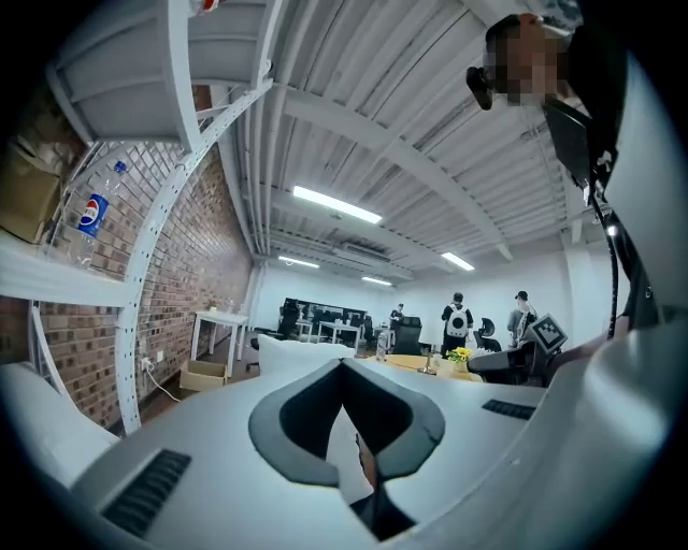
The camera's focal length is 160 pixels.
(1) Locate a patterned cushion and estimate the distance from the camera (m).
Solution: I don't see a patterned cushion.
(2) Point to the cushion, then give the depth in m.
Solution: (292, 352), 0.51 m
